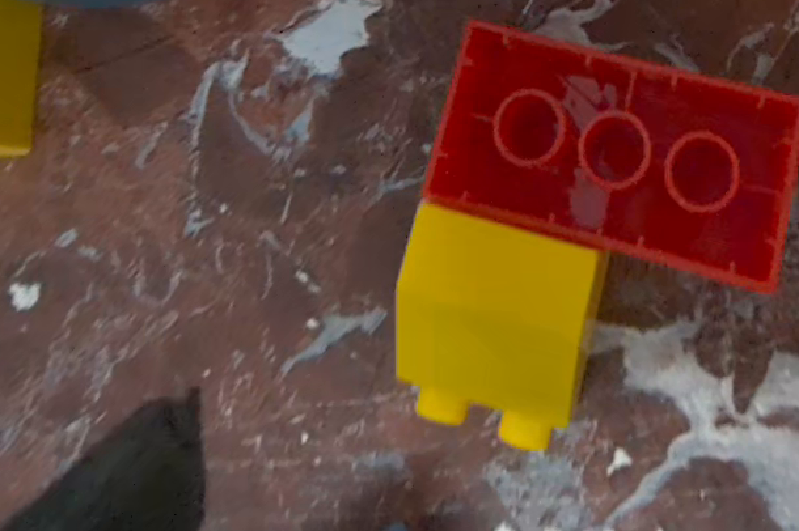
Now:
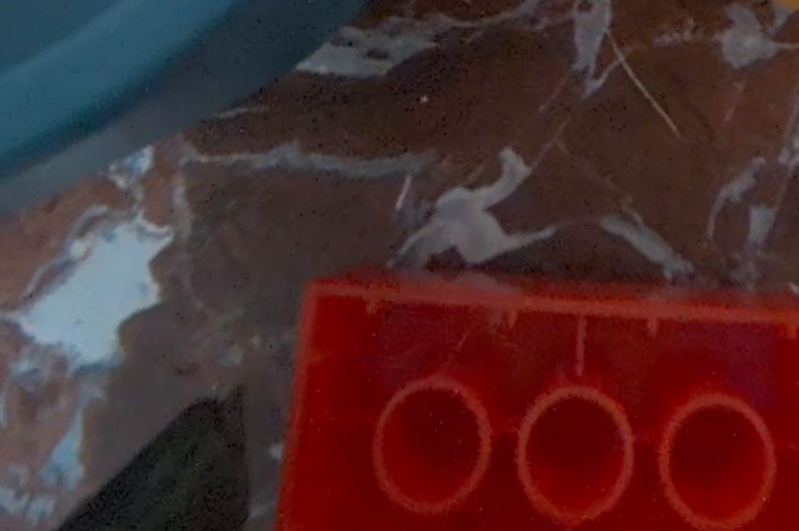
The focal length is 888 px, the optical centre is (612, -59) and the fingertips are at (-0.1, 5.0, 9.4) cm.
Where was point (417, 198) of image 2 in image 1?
[536, 9]
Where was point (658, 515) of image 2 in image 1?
[659, 194]
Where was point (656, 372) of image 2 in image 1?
[673, 112]
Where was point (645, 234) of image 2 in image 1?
[682, 58]
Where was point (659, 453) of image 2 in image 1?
[666, 159]
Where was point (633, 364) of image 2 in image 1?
[659, 105]
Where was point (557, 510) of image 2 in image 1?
[599, 179]
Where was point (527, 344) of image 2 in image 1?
[595, 80]
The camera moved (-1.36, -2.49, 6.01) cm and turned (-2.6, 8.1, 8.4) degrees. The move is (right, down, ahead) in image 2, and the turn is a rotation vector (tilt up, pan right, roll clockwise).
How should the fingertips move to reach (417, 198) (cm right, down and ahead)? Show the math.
Match in image 1: (536, 9)
Lens distortion: small
Corrected for the turn = (536, 9) rotated by (2.6, -8.1, -8.4) degrees = (416, -10)
Disparity in y = -10 - 198 = -208 px
Pixels from centre = -10 - (-59) = 49 px
Depth = (focal length × move down - pixels from centre × move ahead) / disparity = (888 × (-2.49) - 49 × 6.01) / (-208) = (-2211.12 - 294.49) / (-208) = -2505.61 / (-208) = 12.0 cm
Right of the camera ≈ -2.6 cm
Down from the camera ≈ 3.2 cm
Offset = (right, down, depth) - fingertips = (-2.6, 3.2, 12.0) - (-0.1, 5.0, 9.4) = (-2.5, -1.8, 2.6) cm
Between the fingers? no
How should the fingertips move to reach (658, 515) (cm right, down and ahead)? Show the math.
Match in image 1: (659, 194)
Lens distortion: small
Corrected for the turn = (659, 194) rotated by (2.6, -8.1, -8.4) degrees = (567, 151)
Disparity in y = 151 - 515 = -364 px
Pixels from centre = 151 - (-59) = 210 px
Depth = (focal length × move down - pixels from centre × move ahead) / disparity = (888 × (-2.49) - 210 × 6.01) / (-364) = (-2211.12 - 1262.1) / (-364) = -3473.22 / (-364) = 9.5 cm
Right of the camera ≈ 0.5 cm
Down from the camera ≈ 5.8 cm
Offset = (right, down, depth) - fingertips = (0.5, 5.8, 9.5) - (-0.1, 5.0, 9.4) = (0.6, 0.8, 0.1) cm
Between the fingers? yes
